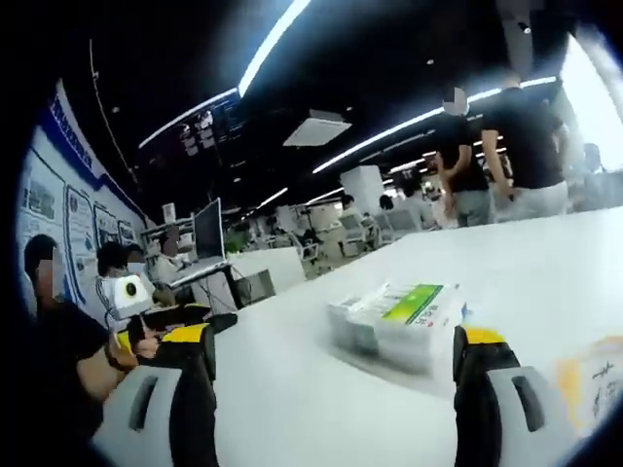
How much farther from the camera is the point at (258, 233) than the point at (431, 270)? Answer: 4500mm
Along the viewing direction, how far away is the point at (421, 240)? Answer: 910mm
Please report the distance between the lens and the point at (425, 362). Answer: 185mm
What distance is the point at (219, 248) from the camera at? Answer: 694mm
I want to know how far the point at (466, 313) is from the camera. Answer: 269mm
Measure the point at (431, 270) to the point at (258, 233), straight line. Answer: 4994mm
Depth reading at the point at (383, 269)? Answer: 655mm
